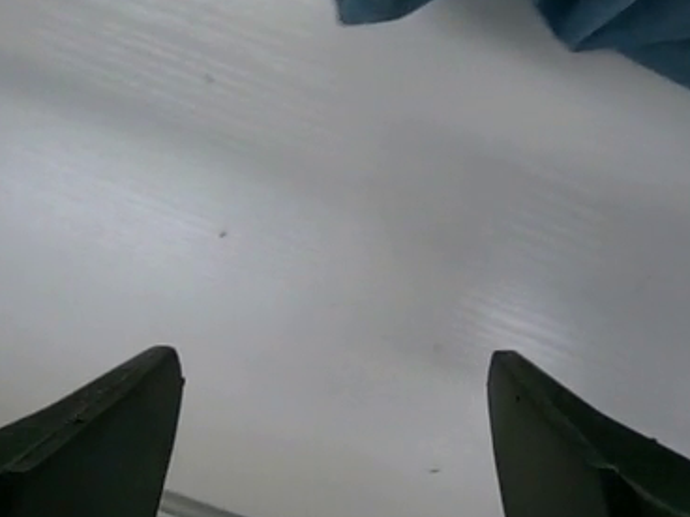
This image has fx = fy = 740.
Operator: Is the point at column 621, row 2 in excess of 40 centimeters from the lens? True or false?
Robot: false
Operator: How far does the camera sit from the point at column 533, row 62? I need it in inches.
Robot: I'd say 10.3 inches.
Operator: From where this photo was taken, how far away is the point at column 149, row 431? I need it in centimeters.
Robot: It's roughly 12.9 centimeters from the lens.
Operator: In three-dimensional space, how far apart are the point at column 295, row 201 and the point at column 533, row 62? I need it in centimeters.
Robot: Close to 10.4 centimeters.
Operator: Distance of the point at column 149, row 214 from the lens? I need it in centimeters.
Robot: The depth is 30.4 centimeters.
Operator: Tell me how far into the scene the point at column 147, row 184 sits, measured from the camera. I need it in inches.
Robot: Approximately 11.8 inches.
